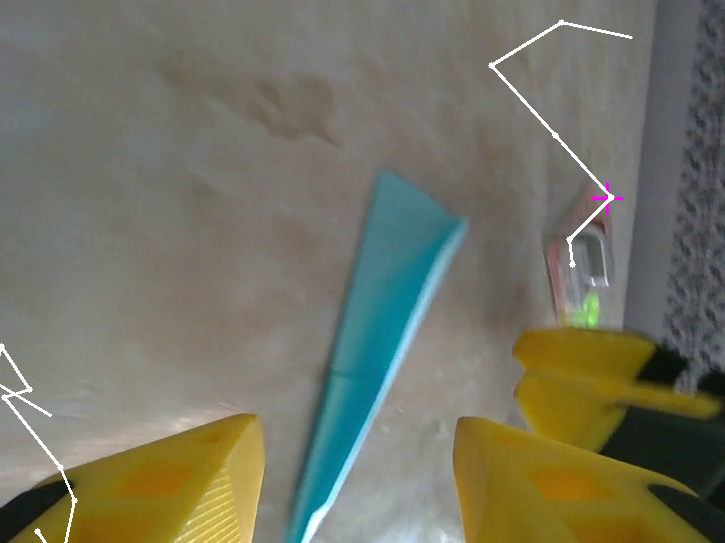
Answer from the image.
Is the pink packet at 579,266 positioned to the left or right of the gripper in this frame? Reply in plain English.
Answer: Measured against the claw, the pink packet at 579,266 lies right.
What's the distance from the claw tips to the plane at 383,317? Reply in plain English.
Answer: The distance from the fingertips to the plane at 383,317 is 139 mm.
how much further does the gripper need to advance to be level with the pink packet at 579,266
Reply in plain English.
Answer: The gripper's remaining advance to be level with the pink packet at 579,266 is 297 mm.
